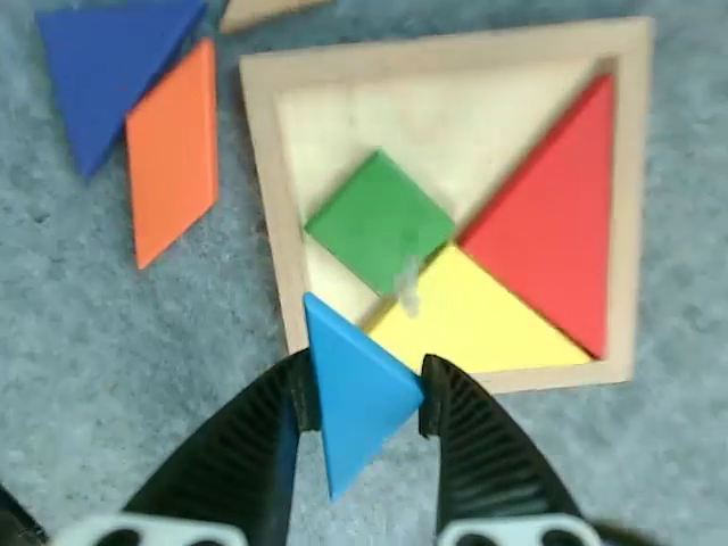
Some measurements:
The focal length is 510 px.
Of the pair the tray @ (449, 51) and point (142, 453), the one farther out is point (142, 453).
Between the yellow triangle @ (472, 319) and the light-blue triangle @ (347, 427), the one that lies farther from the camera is the yellow triangle.
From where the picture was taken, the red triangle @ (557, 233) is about 16.7 cm away.
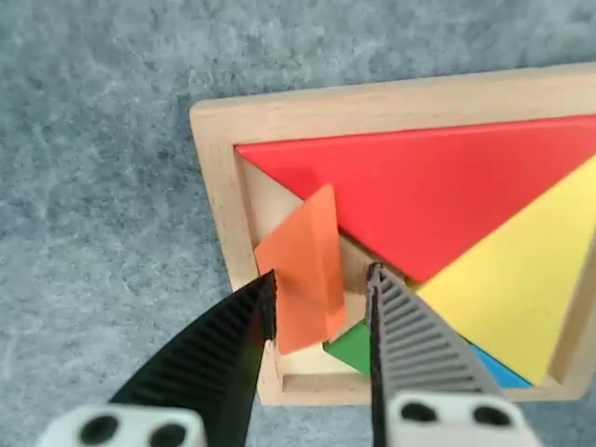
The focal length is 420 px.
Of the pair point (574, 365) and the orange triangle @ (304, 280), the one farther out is point (574, 365).
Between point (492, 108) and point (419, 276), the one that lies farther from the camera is point (419, 276).
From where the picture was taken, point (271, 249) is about 12.4 cm away.
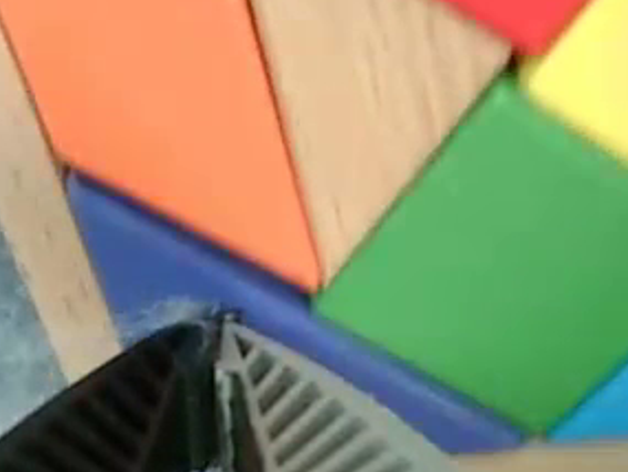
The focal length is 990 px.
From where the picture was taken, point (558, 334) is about 11.5 cm away.
